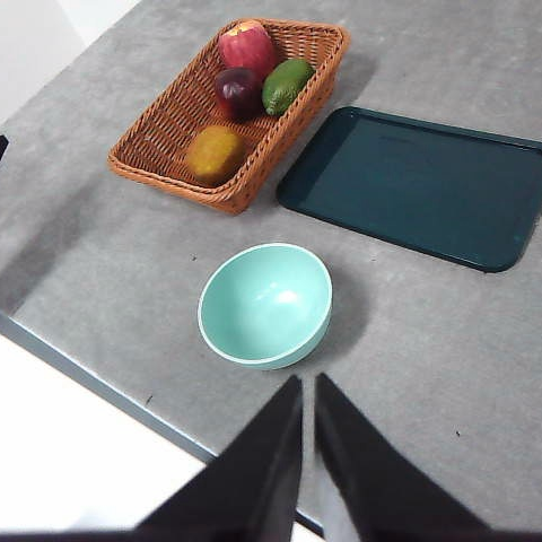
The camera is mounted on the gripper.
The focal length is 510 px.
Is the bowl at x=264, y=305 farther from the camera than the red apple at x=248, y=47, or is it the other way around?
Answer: the red apple
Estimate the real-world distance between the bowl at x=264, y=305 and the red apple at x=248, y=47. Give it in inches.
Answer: It's about 13 inches.
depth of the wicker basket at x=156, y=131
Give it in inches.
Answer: Its depth is about 25 inches.
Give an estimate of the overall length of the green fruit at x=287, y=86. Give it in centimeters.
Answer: That's around 7 centimeters.
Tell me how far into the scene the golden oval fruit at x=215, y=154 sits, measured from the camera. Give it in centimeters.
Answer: Looks like 56 centimeters.
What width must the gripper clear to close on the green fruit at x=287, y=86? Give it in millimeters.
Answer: My estimate is 43 millimeters.
